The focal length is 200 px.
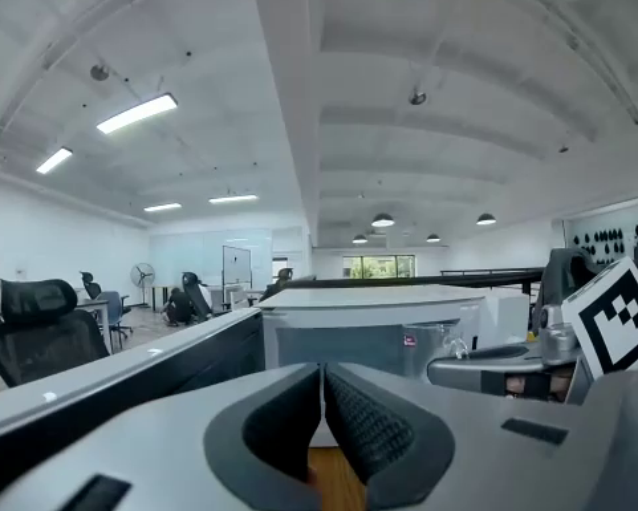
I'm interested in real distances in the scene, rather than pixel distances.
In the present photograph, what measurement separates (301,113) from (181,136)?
3.684 metres

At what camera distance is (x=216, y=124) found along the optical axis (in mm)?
3281

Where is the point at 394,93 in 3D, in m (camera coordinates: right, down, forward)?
(1.253, -2.745, 2.757)

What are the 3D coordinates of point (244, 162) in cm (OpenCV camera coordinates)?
(-191.5, -241.6, 479.9)

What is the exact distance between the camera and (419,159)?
14.921 feet

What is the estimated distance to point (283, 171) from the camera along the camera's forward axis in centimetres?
542.2

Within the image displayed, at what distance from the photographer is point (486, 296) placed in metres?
0.269

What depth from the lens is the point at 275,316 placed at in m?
0.272

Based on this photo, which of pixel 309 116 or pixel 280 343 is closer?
pixel 280 343

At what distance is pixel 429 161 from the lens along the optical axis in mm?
4551

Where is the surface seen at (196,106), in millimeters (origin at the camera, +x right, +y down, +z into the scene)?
(-2097, -2587, 2725)

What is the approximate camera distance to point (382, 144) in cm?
409.8

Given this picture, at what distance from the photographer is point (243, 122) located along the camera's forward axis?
3376 mm

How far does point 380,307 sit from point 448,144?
17.385ft

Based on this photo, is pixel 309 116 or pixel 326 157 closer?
pixel 309 116

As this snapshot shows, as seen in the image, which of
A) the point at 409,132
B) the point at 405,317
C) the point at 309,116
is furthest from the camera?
the point at 409,132

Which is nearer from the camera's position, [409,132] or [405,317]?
[405,317]

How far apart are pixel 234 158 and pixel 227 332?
5427 mm

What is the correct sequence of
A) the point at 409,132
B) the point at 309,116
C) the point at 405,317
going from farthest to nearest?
1. the point at 409,132
2. the point at 309,116
3. the point at 405,317

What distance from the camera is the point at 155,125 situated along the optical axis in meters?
2.852

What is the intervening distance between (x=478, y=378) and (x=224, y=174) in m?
6.342

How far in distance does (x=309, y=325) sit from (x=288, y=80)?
142.4 centimetres

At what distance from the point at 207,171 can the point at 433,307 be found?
6.225 m
